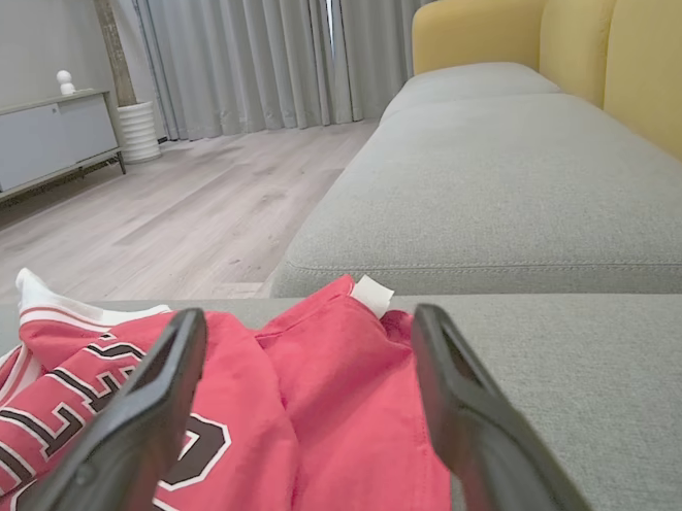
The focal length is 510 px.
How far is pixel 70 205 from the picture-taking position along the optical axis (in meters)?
2.460

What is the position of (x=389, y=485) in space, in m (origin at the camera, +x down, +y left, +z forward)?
(0.095, -0.020, 0.206)

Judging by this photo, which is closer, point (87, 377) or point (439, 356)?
point (439, 356)

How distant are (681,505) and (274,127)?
3812 mm

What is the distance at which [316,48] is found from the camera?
3554 millimetres

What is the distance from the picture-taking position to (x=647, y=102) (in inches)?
41.87

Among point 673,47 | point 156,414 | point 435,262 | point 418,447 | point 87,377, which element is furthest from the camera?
point 673,47

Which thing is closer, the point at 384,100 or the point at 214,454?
the point at 214,454

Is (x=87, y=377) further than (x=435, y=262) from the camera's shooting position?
No

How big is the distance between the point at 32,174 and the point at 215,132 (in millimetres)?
1778

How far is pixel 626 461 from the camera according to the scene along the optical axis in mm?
229

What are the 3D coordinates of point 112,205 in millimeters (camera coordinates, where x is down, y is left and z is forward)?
(-239, 1084, 2349)

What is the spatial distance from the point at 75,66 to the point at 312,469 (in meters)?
3.514

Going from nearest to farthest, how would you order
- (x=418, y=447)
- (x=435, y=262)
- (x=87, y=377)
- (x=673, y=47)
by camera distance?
(x=418, y=447) < (x=87, y=377) < (x=435, y=262) < (x=673, y=47)

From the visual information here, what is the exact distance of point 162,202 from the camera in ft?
7.437

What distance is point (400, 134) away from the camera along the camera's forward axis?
3.666ft

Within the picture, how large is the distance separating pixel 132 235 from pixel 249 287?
31.06 inches

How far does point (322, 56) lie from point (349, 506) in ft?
12.078

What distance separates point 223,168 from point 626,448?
272.7cm

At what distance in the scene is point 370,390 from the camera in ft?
0.895

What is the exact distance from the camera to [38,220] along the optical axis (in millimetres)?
2268

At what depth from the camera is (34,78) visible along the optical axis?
9.060ft

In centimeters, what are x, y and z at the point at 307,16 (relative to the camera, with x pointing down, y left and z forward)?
(-160.8, 22.9, 348.8)
